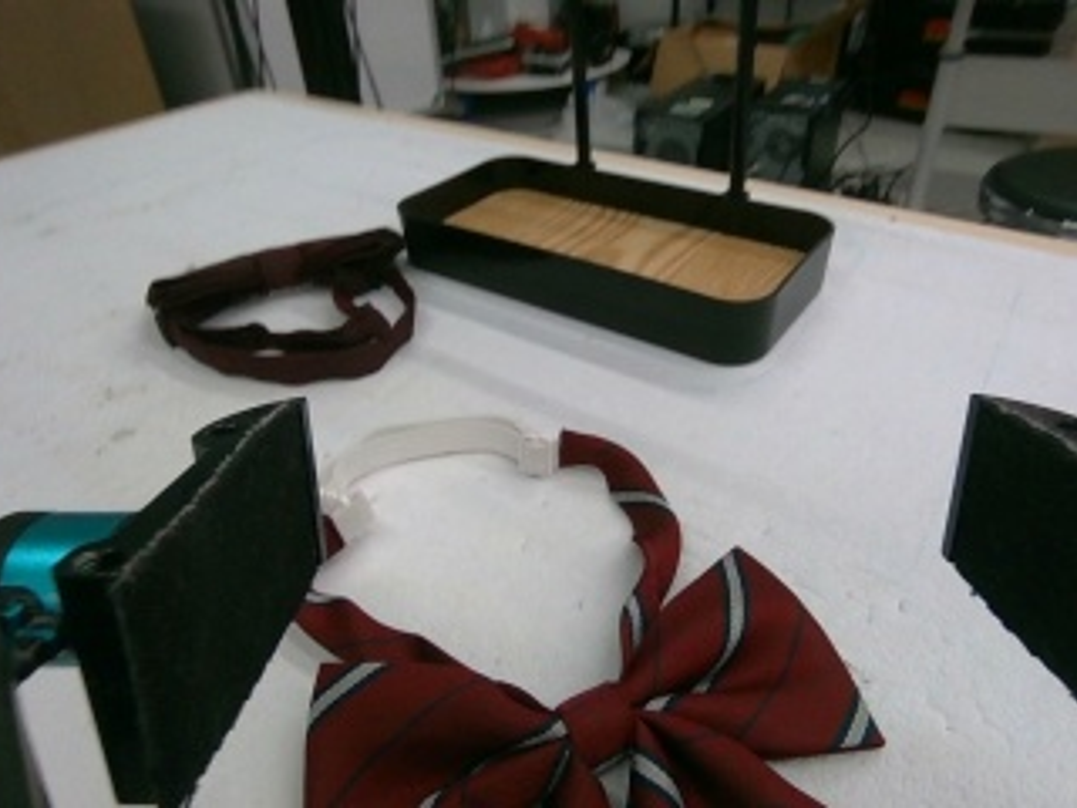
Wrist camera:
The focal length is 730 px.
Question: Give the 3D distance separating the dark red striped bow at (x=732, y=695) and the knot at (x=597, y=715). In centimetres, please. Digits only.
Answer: 3.3

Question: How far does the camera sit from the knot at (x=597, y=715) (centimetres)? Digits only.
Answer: 16.2

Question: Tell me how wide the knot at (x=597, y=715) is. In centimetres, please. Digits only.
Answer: 1.5

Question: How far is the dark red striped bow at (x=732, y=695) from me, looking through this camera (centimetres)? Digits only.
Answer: 17.0

